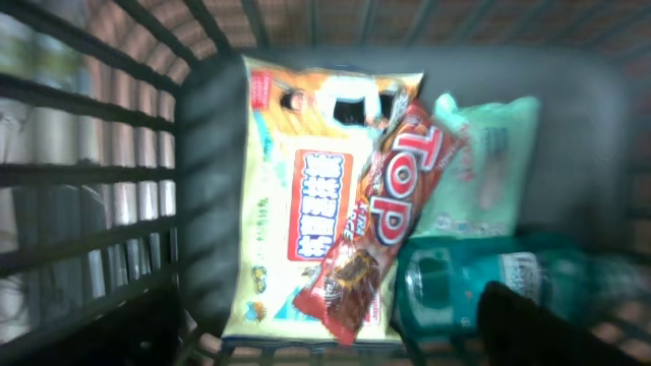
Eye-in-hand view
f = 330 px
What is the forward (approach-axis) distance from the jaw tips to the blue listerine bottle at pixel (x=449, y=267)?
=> Something like 11.3 centimetres.
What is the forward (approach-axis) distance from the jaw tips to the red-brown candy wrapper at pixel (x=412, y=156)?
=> Something like 14.4 centimetres.
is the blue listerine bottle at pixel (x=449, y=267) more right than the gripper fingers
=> Yep
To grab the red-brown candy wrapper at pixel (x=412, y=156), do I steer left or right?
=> Right!
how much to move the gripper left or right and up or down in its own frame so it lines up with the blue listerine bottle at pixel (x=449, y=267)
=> You'd move 8.7 centimetres to the right and 8.4 centimetres down.
